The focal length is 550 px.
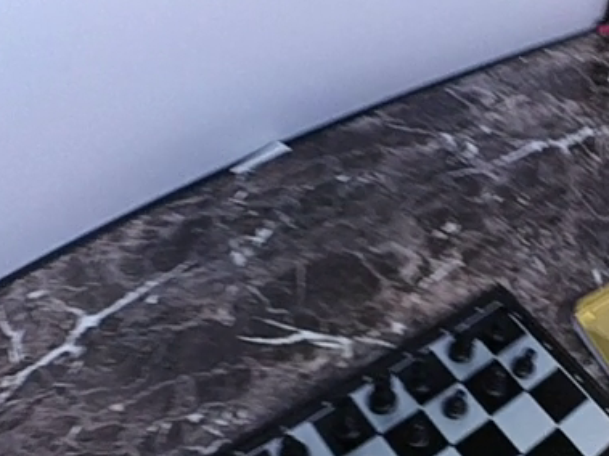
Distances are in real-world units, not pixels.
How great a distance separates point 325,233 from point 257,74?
0.170 metres

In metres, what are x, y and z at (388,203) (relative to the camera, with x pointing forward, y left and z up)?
(0.472, -0.072, 0.022)

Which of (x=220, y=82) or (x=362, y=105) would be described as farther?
(x=362, y=105)

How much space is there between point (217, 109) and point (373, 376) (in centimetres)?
29.3

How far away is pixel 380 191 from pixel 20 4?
337 mm

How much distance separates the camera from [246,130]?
0.542 meters

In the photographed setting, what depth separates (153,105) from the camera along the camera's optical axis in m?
0.471

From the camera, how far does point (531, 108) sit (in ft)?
1.813

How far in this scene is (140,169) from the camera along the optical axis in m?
0.504

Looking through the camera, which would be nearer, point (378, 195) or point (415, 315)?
point (415, 315)

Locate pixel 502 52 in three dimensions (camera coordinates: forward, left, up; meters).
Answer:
(0.660, -0.251, 0.232)

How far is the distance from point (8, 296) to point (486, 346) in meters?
0.399

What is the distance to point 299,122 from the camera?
1.866 ft

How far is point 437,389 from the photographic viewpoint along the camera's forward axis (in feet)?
1.091

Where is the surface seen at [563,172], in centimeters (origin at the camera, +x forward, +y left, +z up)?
(48.1, -24.3, 5.6)

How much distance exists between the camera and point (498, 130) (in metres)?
0.530

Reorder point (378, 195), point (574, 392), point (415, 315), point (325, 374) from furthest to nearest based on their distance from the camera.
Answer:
point (378, 195)
point (415, 315)
point (325, 374)
point (574, 392)

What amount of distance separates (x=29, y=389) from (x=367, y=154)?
36.1cm

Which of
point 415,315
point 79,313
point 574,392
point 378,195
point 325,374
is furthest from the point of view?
point 378,195

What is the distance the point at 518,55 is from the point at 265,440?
0.548 m

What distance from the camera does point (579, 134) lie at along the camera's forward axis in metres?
0.518

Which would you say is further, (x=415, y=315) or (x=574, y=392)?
(x=415, y=315)

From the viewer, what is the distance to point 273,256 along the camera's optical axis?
17.53 inches
